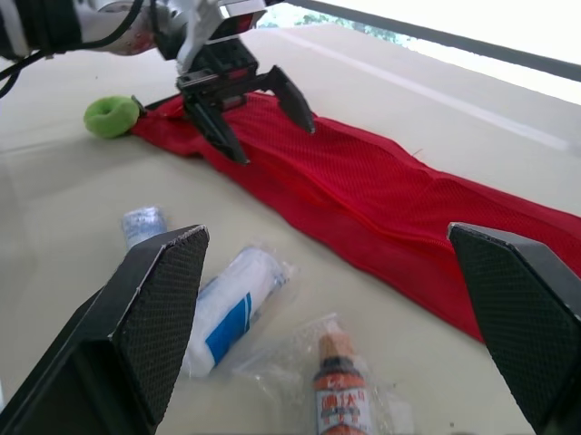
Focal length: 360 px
Tell me how far it is between the point at (135,304) and the point at (316,386). [millimetres] Answer in JSON.
=> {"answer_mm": 145}
In terms of depth, which comes first from the camera: the point at (37,262) or the point at (203,68)? Answer in JSON.
=> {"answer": "point at (37,262)"}
Depth reading at the point at (394,79) (millimetres)? Answer in JSON.
=> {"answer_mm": 597}
Which object has the greater depth, the point at (135,304) or the point at (316,386)? Answer in JSON.
=> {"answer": "point at (316,386)"}
At what distance from the camera does the point at (541,421) appear (millimetres)? Answer in JSON.
=> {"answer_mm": 65}
How much distance separates the camera from the point at (398,178) (millimetres)? Answer in JSON.
=> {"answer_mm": 337}
